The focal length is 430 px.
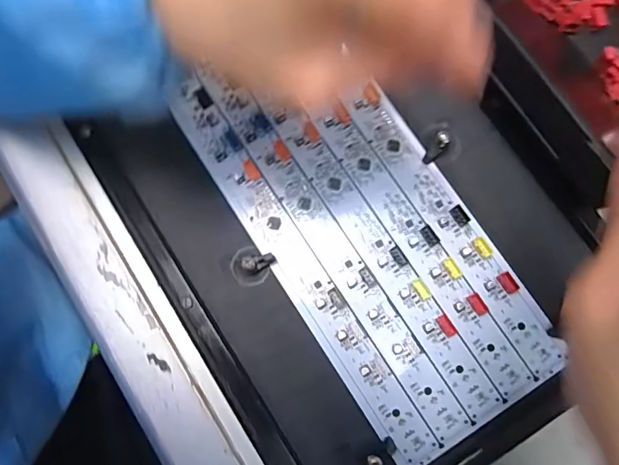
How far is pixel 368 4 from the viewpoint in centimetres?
12.1

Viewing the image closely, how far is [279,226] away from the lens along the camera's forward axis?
26.7 centimetres

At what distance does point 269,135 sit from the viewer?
0.905 feet

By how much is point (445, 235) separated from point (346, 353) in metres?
0.09

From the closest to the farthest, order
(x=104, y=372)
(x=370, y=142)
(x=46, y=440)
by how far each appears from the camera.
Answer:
(x=370, y=142)
(x=46, y=440)
(x=104, y=372)

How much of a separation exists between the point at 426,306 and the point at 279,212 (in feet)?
0.34

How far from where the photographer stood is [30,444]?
354 mm

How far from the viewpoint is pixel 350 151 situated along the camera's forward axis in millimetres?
272

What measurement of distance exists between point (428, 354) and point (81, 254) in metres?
0.21

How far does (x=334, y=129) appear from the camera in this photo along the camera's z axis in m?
0.28

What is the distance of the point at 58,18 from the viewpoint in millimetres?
142

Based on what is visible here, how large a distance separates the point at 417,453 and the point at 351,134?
194 mm

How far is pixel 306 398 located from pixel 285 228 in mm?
101

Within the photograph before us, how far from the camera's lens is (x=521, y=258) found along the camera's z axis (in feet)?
0.87

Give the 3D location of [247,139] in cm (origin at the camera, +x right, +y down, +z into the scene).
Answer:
(-3.9, -5.9, 27.6)

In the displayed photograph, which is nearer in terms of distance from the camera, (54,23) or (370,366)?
(54,23)

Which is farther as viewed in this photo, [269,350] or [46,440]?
[46,440]

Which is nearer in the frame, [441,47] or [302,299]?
[441,47]

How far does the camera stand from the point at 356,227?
0.26 meters

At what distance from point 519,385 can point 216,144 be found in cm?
23.3

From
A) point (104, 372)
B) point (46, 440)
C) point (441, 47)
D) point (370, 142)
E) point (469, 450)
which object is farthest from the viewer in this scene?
point (104, 372)

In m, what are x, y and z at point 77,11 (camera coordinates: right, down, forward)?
(-0.074, -0.071, 0.142)

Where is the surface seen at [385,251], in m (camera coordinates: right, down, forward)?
(0.046, 0.011, 0.260)
